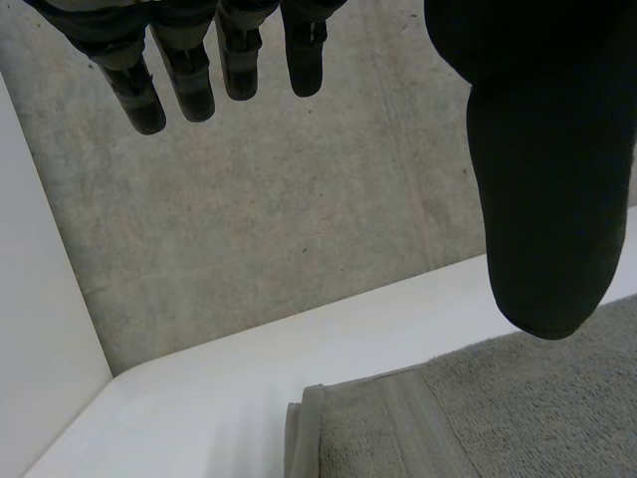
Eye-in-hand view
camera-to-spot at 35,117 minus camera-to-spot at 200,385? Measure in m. 0.110 m
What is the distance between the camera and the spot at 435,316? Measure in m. 0.486 m
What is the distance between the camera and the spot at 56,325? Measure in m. 0.520 m
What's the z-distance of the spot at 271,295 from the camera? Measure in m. 0.656 m
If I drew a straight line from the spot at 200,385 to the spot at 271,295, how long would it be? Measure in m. 0.209 m
